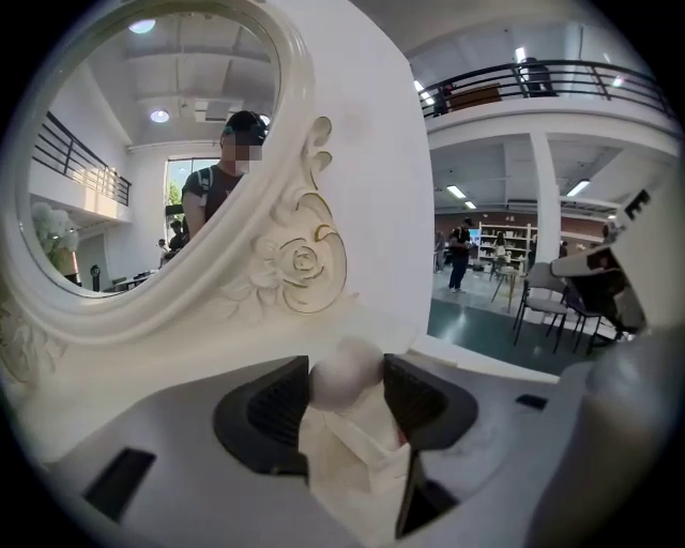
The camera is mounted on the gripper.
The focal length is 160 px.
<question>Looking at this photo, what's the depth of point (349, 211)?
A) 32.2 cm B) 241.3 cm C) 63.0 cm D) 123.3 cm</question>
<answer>A) 32.2 cm</answer>
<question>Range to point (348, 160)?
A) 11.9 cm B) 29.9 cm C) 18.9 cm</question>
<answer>B) 29.9 cm</answer>
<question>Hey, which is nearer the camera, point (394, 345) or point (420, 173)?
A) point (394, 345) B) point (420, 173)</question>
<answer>A) point (394, 345)</answer>
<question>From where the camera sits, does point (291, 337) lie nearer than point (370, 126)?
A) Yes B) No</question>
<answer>A) Yes</answer>
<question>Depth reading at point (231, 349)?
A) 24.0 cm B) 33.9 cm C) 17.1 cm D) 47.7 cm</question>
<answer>C) 17.1 cm</answer>
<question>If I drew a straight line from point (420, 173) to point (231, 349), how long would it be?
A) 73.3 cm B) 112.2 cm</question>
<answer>A) 73.3 cm</answer>
